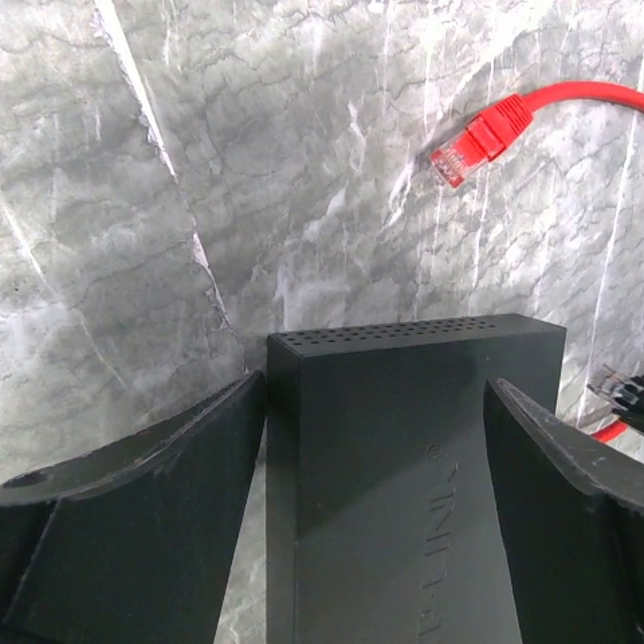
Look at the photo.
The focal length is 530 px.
Operator: If the robot was trying to centre the red plug, did its aim overshoot to the right?
Robot: no
Operator: Does the red plug come after or before the image centre in a right-to-left scan?
Robot: before
